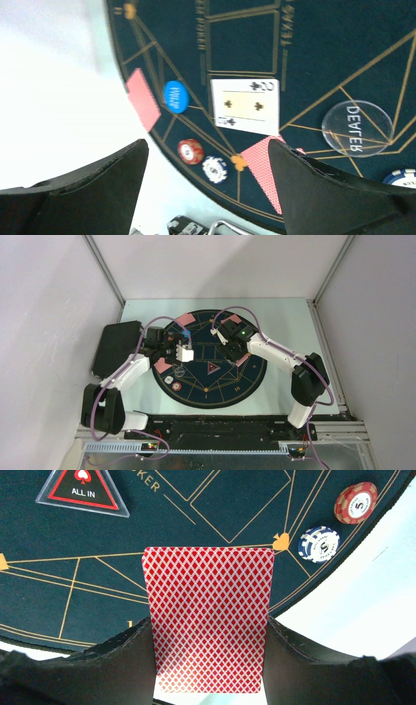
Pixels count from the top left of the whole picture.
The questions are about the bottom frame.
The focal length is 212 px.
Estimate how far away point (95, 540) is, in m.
0.203
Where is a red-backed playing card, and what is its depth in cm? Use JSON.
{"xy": [208, 593], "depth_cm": 10.7}
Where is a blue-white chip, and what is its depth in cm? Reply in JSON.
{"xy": [319, 544], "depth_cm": 24.1}
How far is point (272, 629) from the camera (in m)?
0.107
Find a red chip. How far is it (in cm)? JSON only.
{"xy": [355, 502], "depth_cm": 22.5}
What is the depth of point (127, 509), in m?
0.195
